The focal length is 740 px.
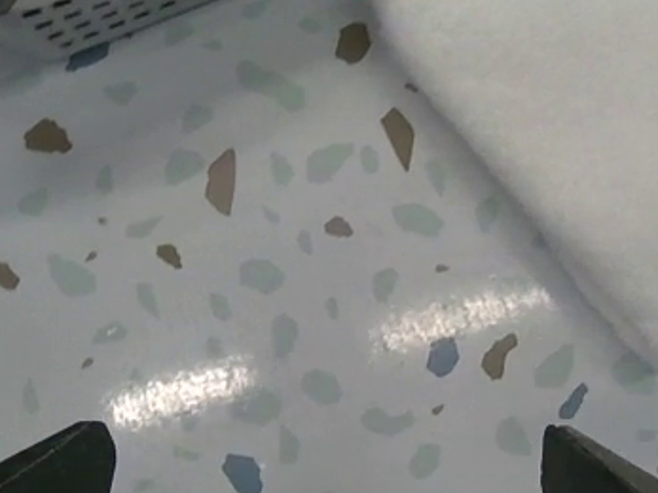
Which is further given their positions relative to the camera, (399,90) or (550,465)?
(399,90)

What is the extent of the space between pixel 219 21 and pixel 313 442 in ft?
0.583

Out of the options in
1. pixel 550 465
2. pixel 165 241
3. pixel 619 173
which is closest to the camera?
pixel 550 465

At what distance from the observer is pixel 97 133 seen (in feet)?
1.016

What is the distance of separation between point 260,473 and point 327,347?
0.177ft

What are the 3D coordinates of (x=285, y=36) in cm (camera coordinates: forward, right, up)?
(31.8, -1.8, 8.6)

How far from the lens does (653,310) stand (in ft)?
0.835

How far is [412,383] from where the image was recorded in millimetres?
282

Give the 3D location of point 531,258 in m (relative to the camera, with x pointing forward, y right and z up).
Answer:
(0.293, 0.081, -0.005)

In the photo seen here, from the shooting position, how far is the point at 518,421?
278 millimetres

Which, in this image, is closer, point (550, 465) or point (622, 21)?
point (550, 465)

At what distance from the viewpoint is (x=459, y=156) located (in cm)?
30.4

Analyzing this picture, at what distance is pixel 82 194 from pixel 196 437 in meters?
0.107

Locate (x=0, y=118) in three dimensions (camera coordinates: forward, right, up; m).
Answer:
(0.312, -0.133, 0.051)

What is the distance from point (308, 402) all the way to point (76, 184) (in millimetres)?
128

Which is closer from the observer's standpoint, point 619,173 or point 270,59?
point 619,173

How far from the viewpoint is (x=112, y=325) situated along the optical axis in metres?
0.291

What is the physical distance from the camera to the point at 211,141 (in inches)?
12.11

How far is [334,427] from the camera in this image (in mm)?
279

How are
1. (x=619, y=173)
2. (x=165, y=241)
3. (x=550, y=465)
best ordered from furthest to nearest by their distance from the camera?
1. (x=165, y=241)
2. (x=619, y=173)
3. (x=550, y=465)

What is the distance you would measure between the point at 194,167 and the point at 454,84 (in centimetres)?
10.8

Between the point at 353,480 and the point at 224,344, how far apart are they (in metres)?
0.072

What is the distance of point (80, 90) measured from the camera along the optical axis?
31.4 centimetres
